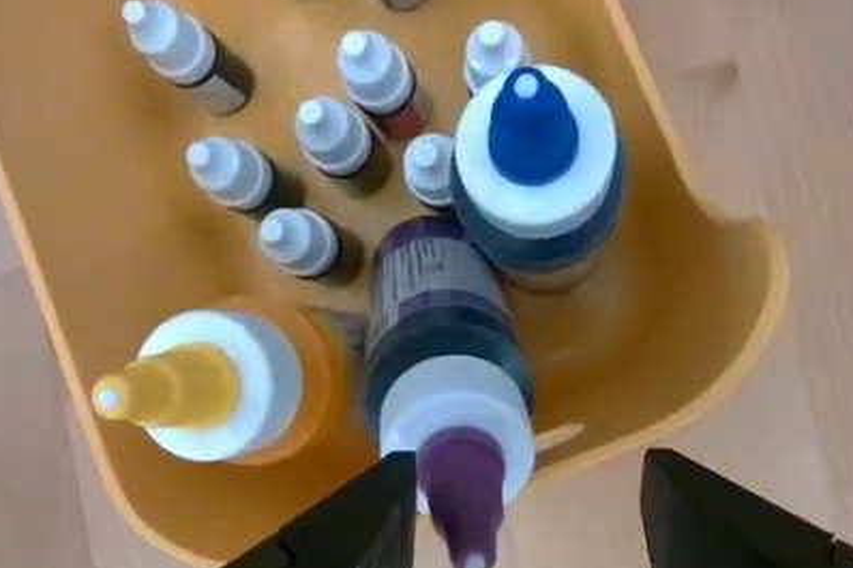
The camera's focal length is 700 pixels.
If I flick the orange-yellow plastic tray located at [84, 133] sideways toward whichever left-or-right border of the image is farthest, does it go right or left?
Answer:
right
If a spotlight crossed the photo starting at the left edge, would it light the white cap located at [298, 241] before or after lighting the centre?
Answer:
before
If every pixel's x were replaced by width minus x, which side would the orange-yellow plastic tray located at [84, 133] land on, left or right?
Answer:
right
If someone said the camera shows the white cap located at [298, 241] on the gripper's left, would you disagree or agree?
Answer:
agree
